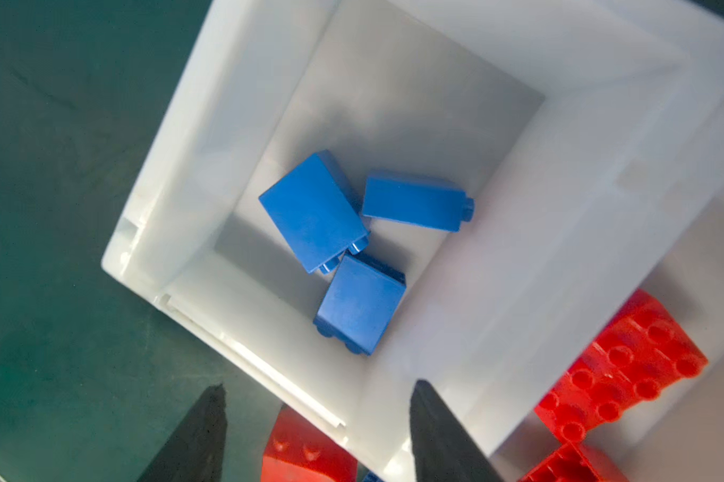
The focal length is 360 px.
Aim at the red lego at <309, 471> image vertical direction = down
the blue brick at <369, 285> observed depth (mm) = 162
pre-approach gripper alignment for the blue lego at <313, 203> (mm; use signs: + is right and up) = [3, 19]
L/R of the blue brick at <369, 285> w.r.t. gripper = right
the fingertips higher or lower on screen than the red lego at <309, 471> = higher
